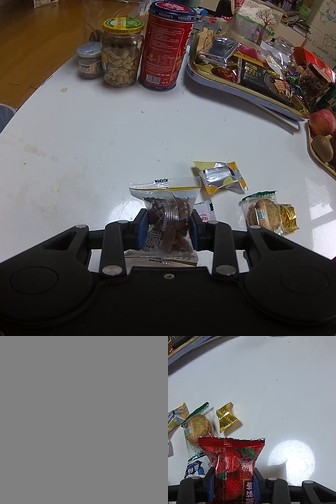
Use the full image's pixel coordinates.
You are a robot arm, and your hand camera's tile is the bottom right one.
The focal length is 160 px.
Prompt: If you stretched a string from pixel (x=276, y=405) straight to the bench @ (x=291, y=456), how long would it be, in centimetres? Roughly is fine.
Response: 8 cm

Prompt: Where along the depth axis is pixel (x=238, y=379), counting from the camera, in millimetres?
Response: 299 mm

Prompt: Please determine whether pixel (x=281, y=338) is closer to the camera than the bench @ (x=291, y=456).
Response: No

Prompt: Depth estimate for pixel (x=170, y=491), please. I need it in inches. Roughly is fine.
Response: 3 in

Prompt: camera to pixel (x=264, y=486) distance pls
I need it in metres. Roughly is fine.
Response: 0.10 m

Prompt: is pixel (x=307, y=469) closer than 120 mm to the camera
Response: No

